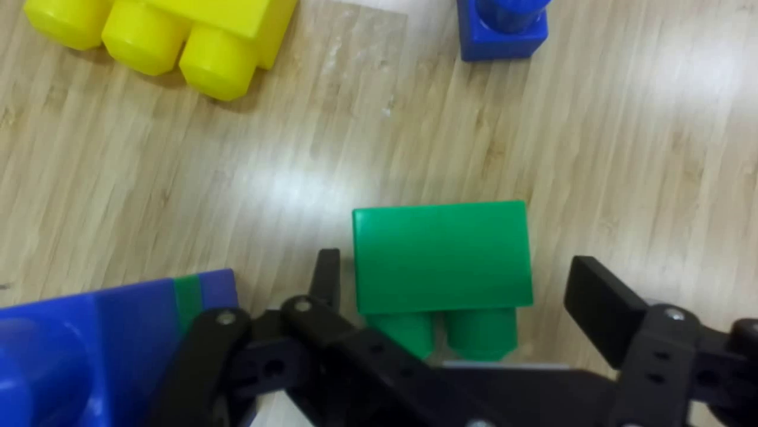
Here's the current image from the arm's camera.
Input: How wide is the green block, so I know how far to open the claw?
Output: Looks like 2.4 inches.
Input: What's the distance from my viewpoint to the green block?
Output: I'd say 5.9 inches.
